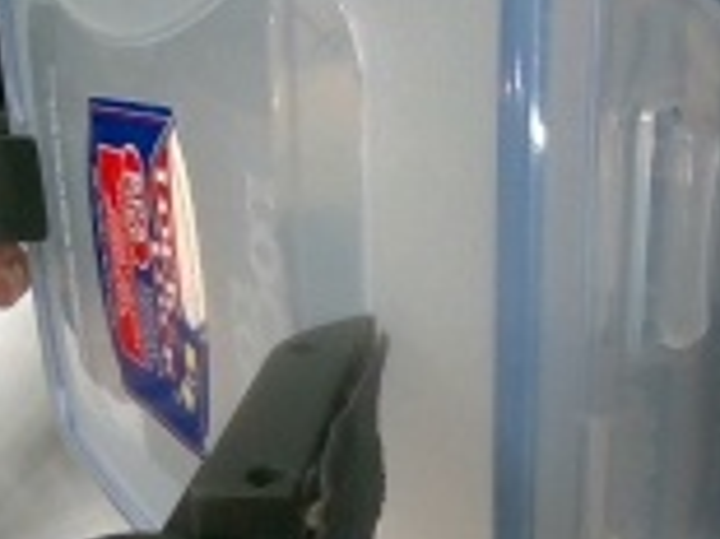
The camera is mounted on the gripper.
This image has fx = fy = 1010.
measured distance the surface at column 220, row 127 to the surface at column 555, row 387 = 8.9 centimeters
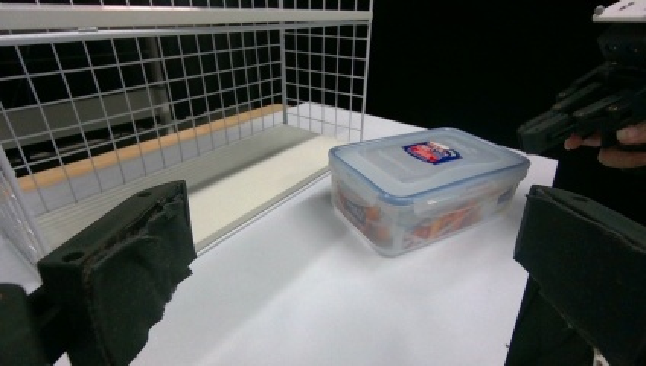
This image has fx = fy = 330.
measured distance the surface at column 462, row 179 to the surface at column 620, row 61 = 17.1 centimeters
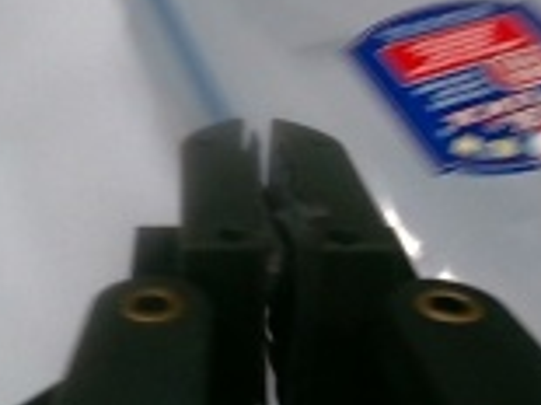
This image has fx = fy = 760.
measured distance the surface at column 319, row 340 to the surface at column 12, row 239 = 16.7 centimeters
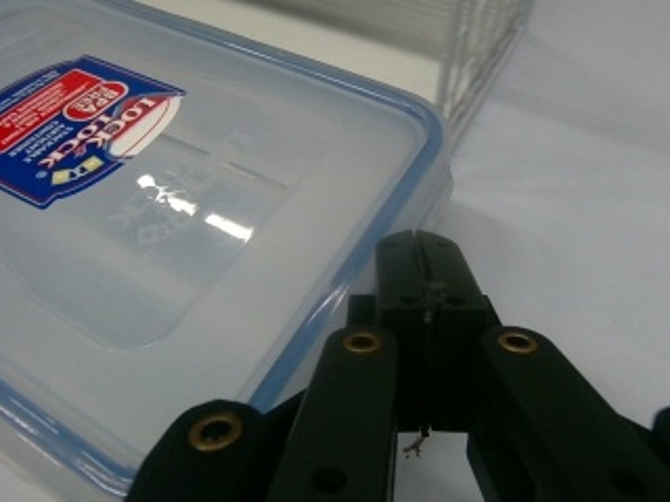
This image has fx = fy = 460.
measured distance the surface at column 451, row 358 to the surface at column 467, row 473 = 7.8 centimeters
